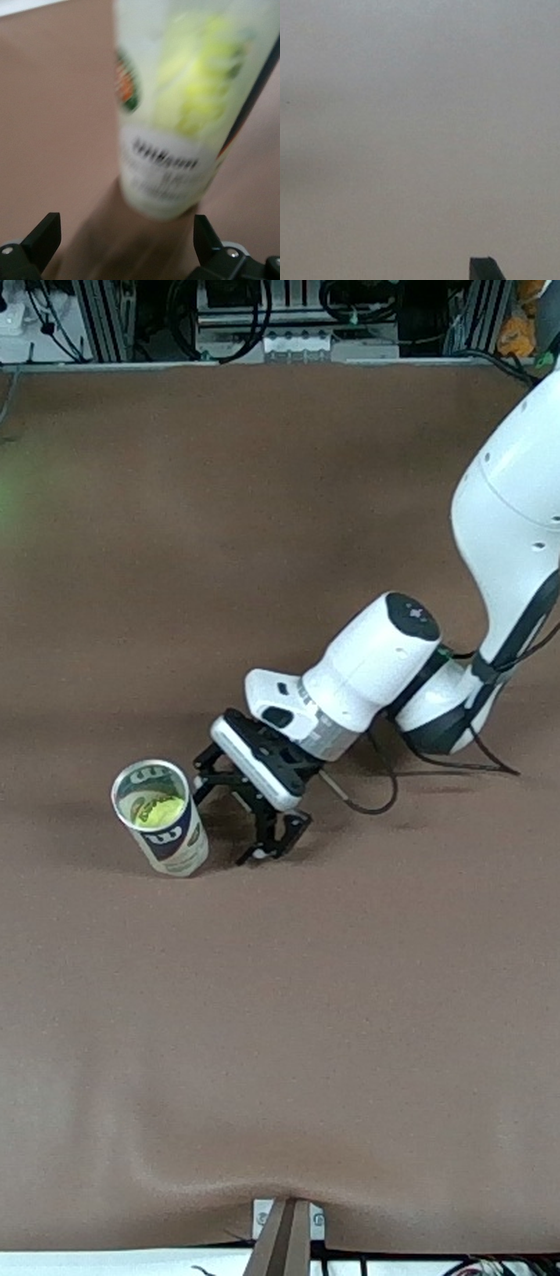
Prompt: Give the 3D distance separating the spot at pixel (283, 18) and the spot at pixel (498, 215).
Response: roughly 401 millimetres

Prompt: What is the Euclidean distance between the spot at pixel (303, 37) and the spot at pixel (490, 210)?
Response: Somewhere around 351 millimetres.

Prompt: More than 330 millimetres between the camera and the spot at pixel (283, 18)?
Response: Yes.

